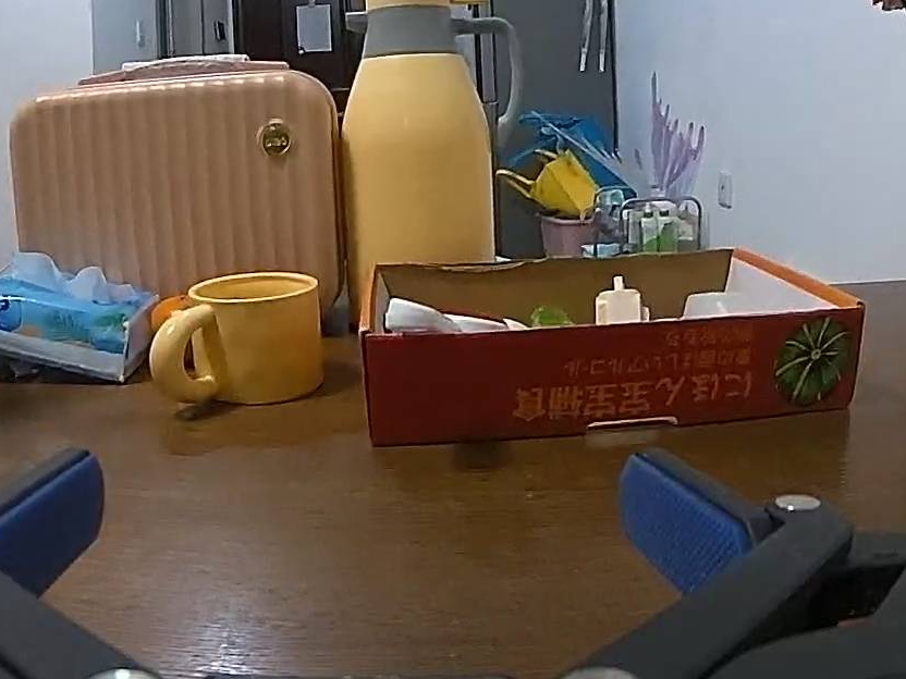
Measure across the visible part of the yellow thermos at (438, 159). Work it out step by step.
Actual span ≈ 14.0 cm
Edge pixels: (340, 153), (493, 163)
Span in pixels = √((493 − 340)² + (163 − 153)²) = 153 px
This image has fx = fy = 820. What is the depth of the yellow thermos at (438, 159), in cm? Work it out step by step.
Distance from the camera = focal length × actual span ÷ span in pixels = 820 × 14.0 ÷ 153 = 75.0 cm
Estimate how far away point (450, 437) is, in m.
0.479
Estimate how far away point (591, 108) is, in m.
3.198
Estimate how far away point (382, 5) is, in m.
0.709
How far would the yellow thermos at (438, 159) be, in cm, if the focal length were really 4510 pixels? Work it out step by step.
Distance from the camera = focal length × actual span ÷ span in pixels = 4510 × 14.0 ÷ 153 = 412.7 cm
